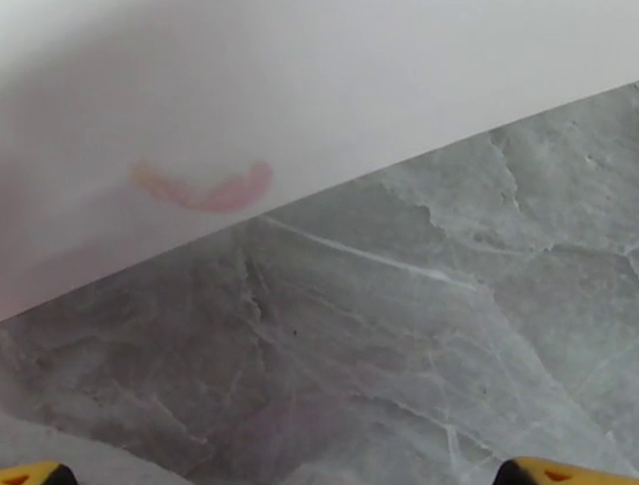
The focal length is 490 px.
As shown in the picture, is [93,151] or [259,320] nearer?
[93,151]

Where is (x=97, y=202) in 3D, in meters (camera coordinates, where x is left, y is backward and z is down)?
(0.091, -0.185, -0.017)

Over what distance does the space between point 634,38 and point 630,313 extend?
0.520 ft

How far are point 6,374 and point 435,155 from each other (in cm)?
24.8

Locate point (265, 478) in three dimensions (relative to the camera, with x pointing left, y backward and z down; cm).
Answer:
(2.0, -17.6, 9.3)

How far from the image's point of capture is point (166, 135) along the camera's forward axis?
0.173 m

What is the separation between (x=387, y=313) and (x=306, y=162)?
7.5 cm

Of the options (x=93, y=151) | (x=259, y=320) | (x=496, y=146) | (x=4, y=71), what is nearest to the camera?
(x=4, y=71)

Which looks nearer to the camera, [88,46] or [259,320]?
[88,46]

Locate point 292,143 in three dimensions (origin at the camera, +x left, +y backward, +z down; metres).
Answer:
(0.011, -0.201, -0.041)

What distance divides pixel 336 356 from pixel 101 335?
111 millimetres

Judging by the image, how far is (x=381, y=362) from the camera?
0.194 m

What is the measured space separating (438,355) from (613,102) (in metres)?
0.194

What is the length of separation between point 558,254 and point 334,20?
0.469 feet

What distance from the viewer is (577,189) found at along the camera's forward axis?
0.725 feet

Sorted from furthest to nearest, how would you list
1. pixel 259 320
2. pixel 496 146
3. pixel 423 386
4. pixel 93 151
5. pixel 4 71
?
pixel 496 146
pixel 259 320
pixel 423 386
pixel 93 151
pixel 4 71

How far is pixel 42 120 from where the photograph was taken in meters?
0.142

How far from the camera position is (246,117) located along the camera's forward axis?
0.593ft

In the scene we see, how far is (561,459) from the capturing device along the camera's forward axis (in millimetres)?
165

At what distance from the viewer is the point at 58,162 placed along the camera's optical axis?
16.0cm

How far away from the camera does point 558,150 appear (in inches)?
9.14

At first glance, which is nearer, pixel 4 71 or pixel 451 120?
pixel 4 71

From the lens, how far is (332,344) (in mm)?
199
